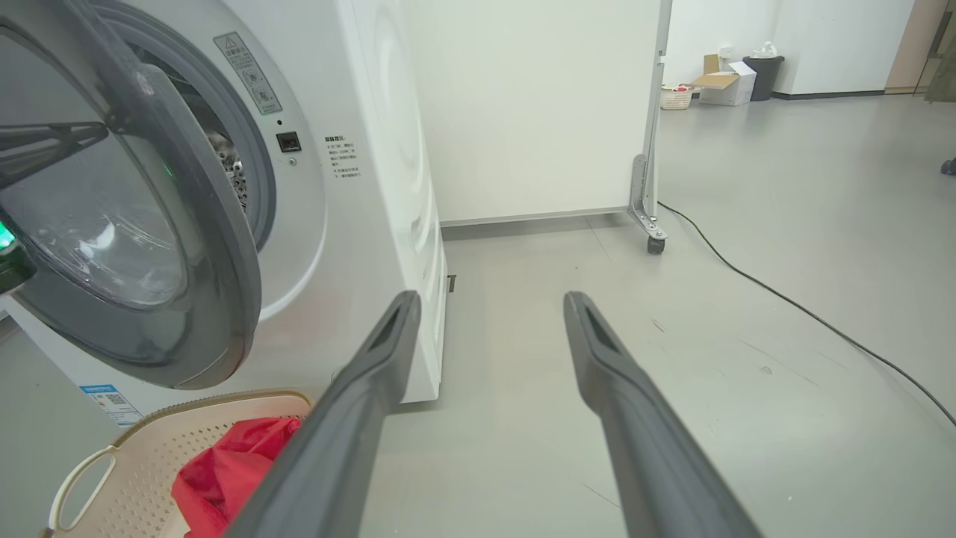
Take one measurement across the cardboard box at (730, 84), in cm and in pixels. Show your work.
True size ≈ 36.1 cm
Endpoints: (700, 76), (752, 90)
Size in pixels = √((752 − 700)² + (90 − 76)²) = 54 px
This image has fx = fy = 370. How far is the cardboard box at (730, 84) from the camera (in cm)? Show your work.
Distance from the camera = focal length × true size ÷ size in pixels = 370 × 36.1 ÷ 54 = 247.4 cm
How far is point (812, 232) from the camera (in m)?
0.996
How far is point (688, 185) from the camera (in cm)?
137.1
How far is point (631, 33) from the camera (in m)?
0.862
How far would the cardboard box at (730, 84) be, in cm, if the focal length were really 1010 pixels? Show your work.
Distance from the camera = focal length × true size ÷ size in pixels = 1010 × 36.1 ÷ 54 = 675.2 cm
